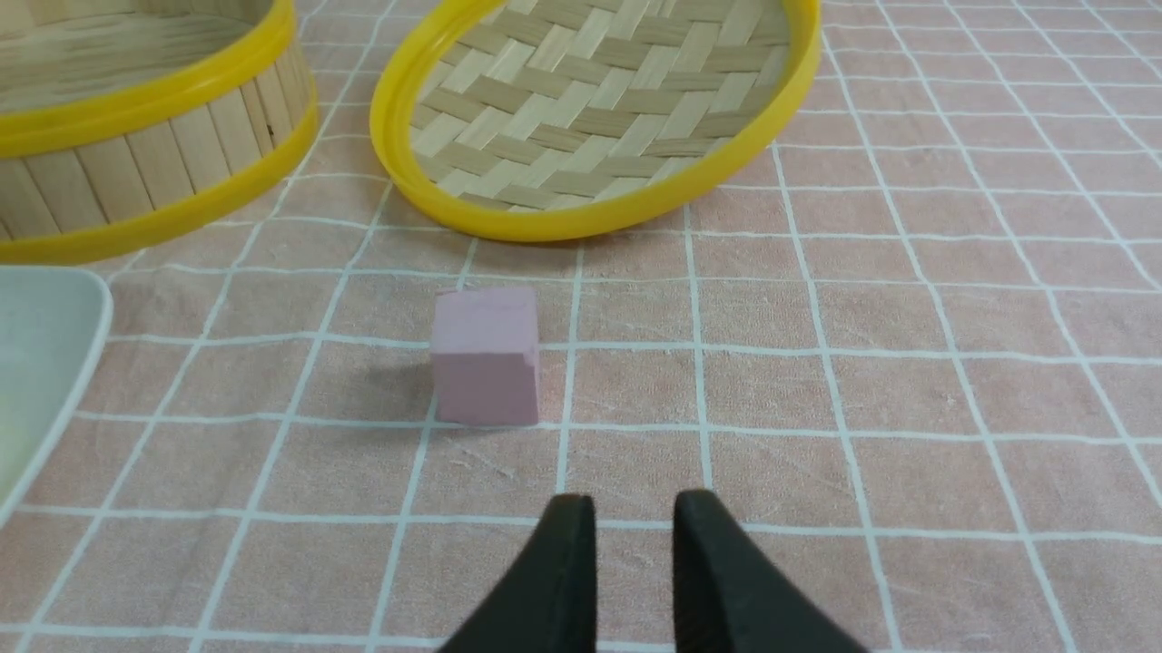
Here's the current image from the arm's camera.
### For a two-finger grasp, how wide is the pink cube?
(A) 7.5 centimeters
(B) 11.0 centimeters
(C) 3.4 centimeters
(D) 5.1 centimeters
(C)

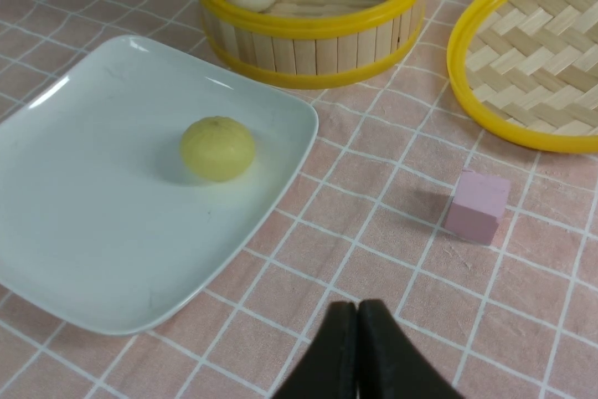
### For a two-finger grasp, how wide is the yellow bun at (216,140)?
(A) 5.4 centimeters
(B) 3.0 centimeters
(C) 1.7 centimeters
(A)

